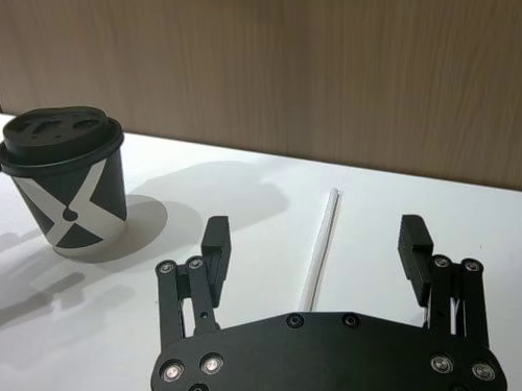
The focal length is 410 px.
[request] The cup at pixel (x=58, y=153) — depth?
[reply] Maybe 28.6 cm.
